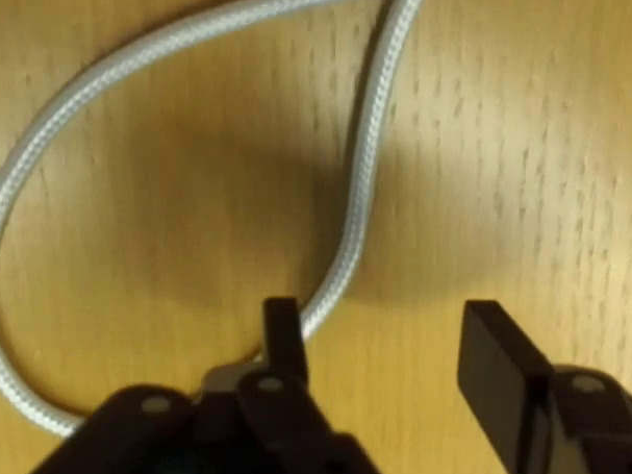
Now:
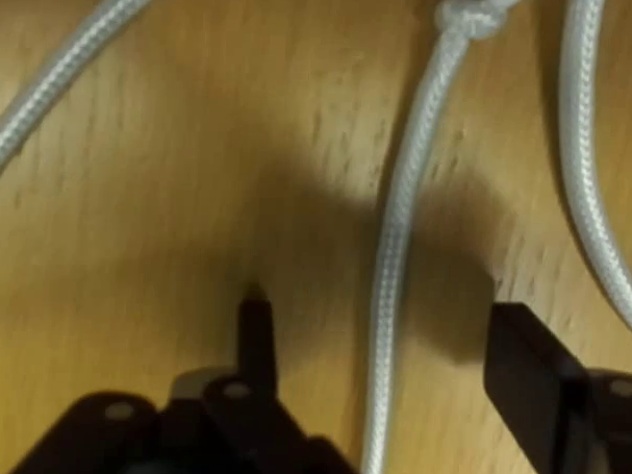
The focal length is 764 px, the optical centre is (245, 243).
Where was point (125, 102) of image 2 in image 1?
[435, 363]
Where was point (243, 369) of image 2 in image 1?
on the gripper
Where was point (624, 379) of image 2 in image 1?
on the gripper
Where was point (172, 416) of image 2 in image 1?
on the gripper
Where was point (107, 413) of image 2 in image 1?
on the gripper
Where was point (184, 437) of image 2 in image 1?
on the gripper
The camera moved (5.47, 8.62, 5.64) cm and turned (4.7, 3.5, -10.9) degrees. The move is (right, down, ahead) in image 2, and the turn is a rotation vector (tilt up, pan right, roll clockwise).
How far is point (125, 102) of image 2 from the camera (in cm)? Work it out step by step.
Match in image 1: (435, 363)
Lens distortion: small
With the camera's turn undone = (435, 363) rotated by (-4.7, -3.5, 10.9) degrees = (357, 456)
Parallax in y = 456 - 102 = 354 px
Pixels from centre = 456 - 243 = 213 px
Depth = (focal length * move down - pixels from centre * move ahead) / parallax = (764 * 8.62 - 213 * 5.64) / 354 = (6585.68 - 1201.32) / 354 = 5384.36 / 354 = 15.2 cm
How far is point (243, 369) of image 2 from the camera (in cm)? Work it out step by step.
Match in image 1: it moves with the camera, so can't triangulate
Depth ~ 13.4 cm
